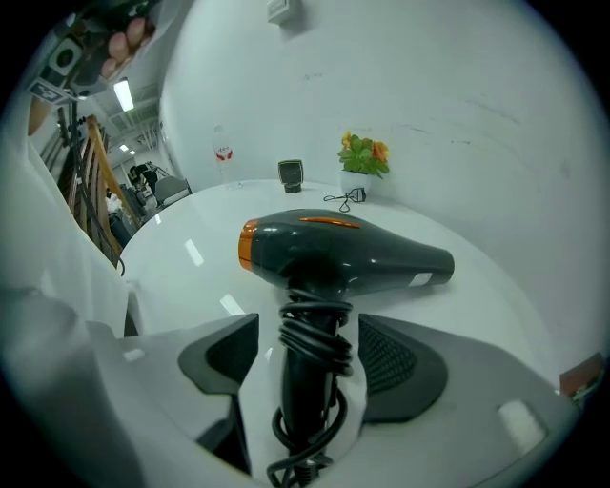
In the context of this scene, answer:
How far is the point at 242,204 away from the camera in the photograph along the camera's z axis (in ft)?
1.248

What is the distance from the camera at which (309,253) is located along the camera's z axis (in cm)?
11.1

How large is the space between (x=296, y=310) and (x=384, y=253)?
0.087 meters

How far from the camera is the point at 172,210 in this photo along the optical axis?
0.431 metres

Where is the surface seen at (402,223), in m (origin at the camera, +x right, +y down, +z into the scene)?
(0.201, -0.040, 0.263)

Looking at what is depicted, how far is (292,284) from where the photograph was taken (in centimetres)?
11.6

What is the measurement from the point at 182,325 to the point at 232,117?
818mm

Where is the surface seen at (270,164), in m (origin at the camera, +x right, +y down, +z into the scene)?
(-0.145, -0.328, 0.550)

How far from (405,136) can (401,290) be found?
0.317m

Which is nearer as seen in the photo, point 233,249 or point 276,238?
point 276,238

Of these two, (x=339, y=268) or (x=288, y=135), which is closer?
(x=339, y=268)

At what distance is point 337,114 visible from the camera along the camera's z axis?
0.293m

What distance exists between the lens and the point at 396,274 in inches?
4.76

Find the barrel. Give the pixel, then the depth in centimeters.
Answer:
(348,246), 11.3 centimeters

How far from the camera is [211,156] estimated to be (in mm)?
876

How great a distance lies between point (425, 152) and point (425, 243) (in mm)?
200

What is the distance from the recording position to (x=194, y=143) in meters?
0.938

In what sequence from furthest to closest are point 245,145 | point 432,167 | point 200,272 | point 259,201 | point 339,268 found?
point 245,145 > point 259,201 > point 432,167 > point 200,272 > point 339,268
